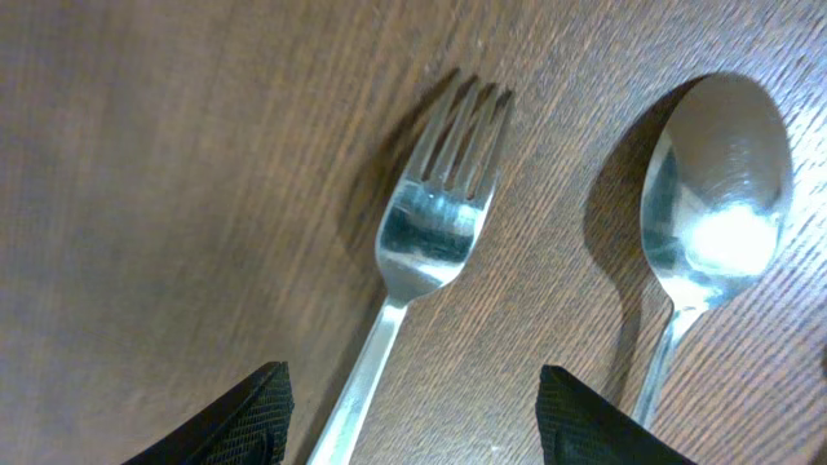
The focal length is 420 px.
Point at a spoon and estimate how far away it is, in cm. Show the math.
Pixel: (719, 173)
Endpoints: (643, 242), (767, 267)
Size in the image = √((767 − 643)² + (267 − 242)²) = 126 px
Real size ≈ 3.7 cm
Distance from the camera = focal length × real size ÷ size in the image = 420 × 3.7 ÷ 126 = 12.3 cm
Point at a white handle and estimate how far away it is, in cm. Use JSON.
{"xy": [340, 434], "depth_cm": 15.7}
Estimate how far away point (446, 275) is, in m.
0.130
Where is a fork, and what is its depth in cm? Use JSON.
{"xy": [443, 193], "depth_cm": 12.5}
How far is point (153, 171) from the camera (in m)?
0.135
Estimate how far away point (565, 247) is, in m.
0.133
